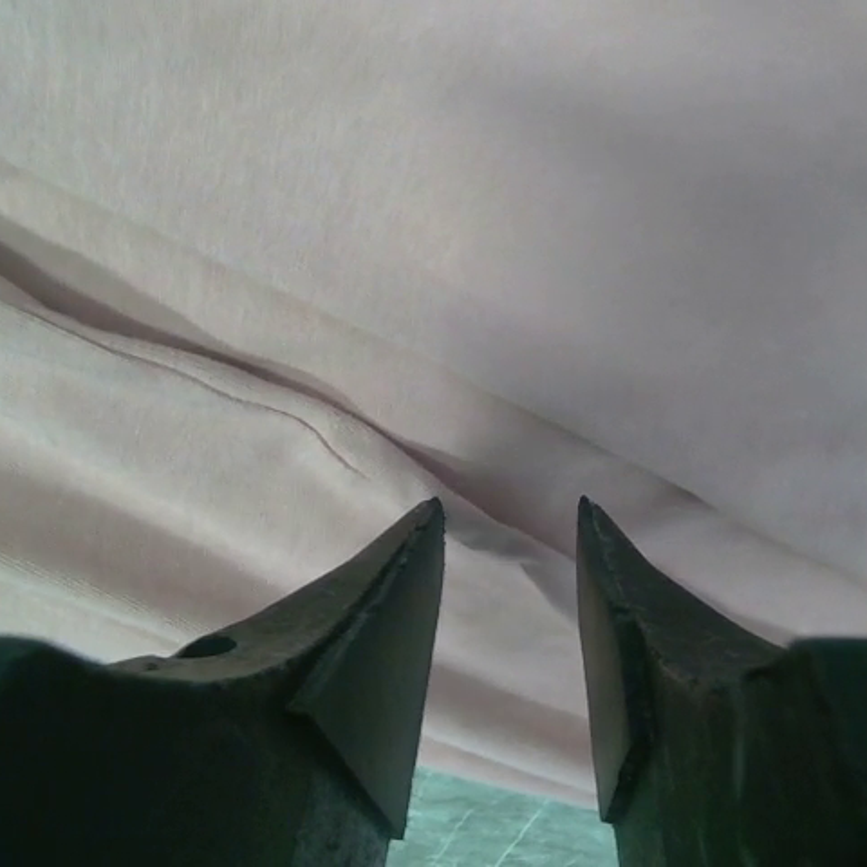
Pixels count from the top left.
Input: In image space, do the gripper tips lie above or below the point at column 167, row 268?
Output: below
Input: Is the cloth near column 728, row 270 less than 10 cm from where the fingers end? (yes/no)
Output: yes
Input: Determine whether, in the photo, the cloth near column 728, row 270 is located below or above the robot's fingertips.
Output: above
